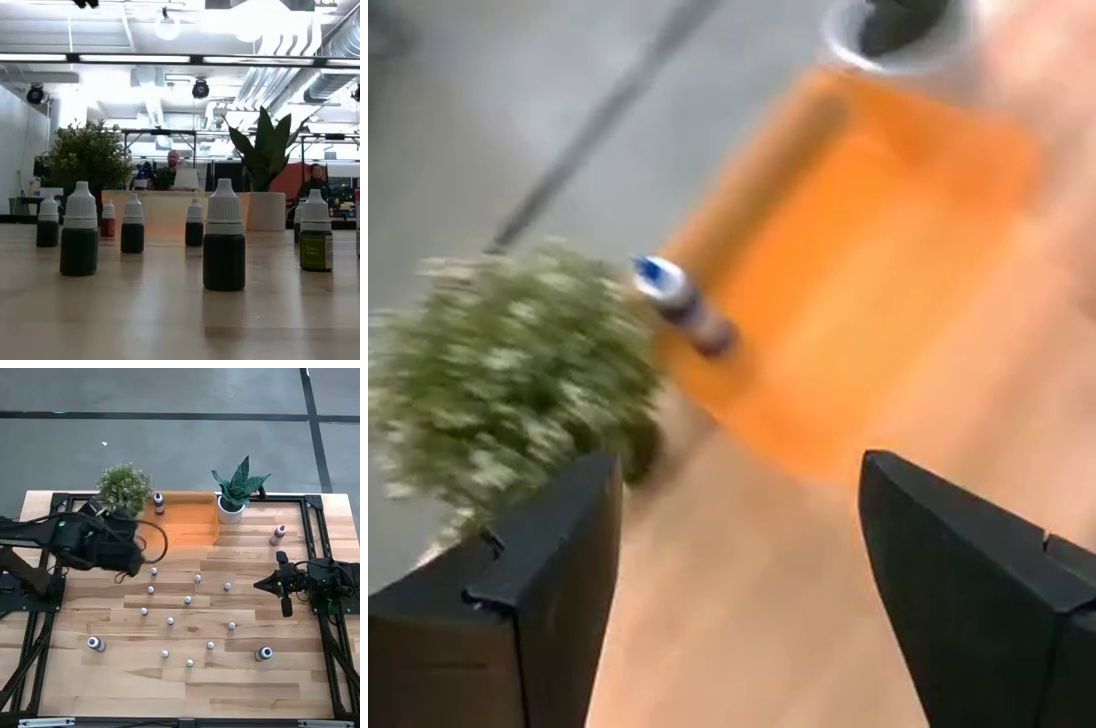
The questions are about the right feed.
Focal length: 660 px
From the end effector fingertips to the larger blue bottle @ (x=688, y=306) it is thirty-five centimetres.
